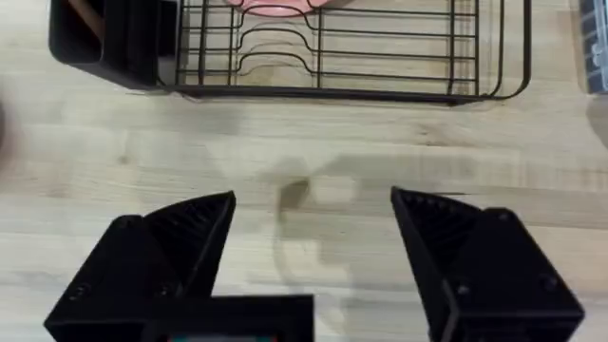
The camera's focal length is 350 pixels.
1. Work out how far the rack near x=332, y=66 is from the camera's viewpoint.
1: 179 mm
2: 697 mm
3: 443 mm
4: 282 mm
3: 443 mm
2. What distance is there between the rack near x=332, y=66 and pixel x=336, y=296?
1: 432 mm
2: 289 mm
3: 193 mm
2: 289 mm
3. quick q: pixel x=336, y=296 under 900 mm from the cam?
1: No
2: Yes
2: Yes
